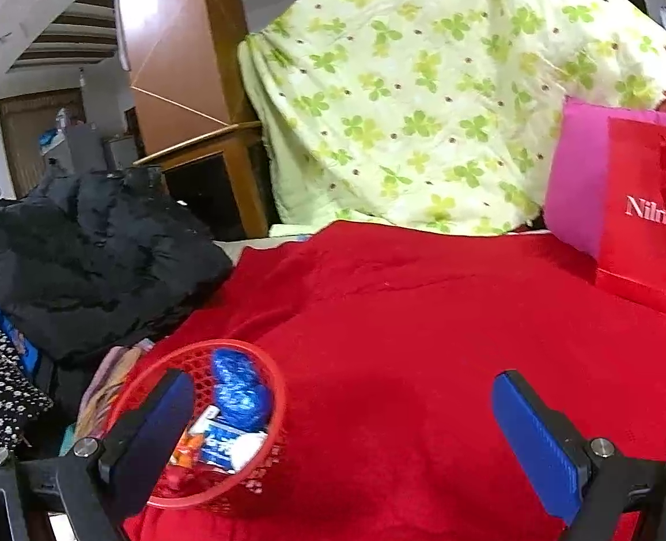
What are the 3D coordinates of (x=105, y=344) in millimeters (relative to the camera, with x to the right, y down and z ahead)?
(-407, 131, 527)

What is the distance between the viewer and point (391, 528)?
302 millimetres

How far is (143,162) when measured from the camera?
3.685ft

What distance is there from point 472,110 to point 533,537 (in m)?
1.17

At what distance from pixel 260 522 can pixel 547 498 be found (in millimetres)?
394

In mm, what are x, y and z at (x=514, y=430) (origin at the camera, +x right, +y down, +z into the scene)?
(54, 48, 88)

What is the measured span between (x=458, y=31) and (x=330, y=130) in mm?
581

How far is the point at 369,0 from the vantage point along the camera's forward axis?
0.98 metres

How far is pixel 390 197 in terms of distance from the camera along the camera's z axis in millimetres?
1067

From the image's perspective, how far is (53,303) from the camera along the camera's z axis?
1.600 ft

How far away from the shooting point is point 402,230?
94.2 centimetres

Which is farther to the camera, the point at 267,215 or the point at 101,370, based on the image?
the point at 267,215

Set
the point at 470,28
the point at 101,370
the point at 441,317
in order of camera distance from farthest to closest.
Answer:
the point at 470,28
the point at 441,317
the point at 101,370

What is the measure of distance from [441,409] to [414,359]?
11.8cm

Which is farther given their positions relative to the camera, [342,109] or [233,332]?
[342,109]

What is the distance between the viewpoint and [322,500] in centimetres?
35.4

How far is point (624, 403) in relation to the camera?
1.075 ft

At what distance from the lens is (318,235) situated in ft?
2.98

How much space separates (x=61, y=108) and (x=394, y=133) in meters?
4.80

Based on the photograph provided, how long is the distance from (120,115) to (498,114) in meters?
5.25

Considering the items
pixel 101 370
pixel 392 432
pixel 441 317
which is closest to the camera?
pixel 392 432

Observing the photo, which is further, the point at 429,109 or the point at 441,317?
the point at 429,109

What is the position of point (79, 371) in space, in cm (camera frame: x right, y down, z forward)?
(-45.5, 18.0, 49.5)
